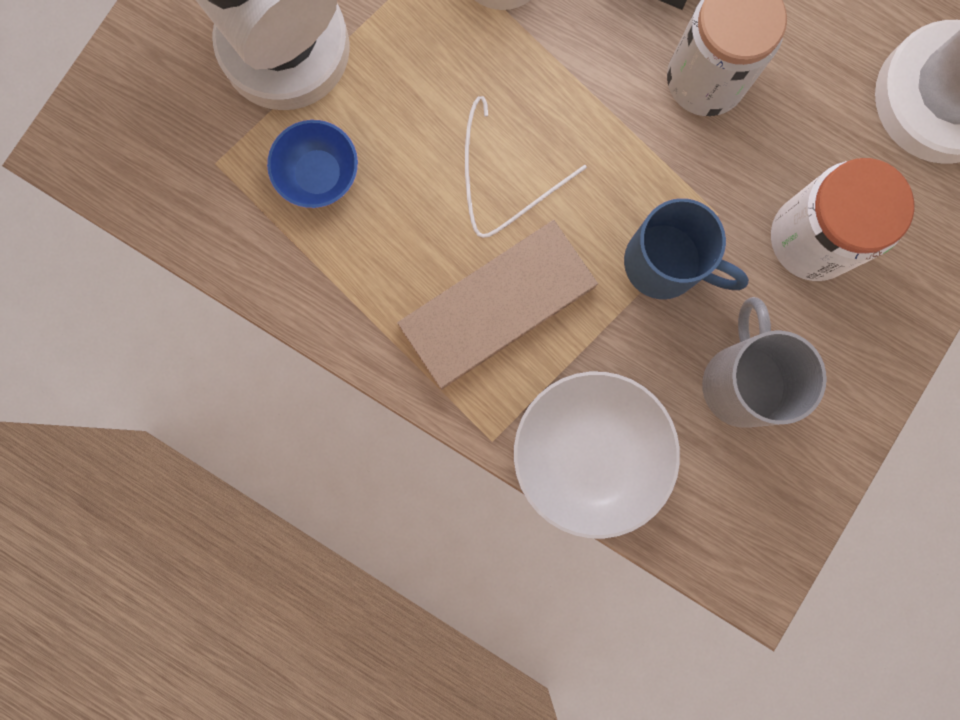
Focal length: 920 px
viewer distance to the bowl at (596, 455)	877 millimetres
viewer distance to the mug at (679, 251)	894 millimetres
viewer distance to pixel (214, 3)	746 millimetres
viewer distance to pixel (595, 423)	880 millimetres
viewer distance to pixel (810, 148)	912 millimetres
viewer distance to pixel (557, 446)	878 millimetres
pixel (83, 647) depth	739 millimetres
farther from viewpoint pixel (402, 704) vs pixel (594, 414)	pixel (402, 704)
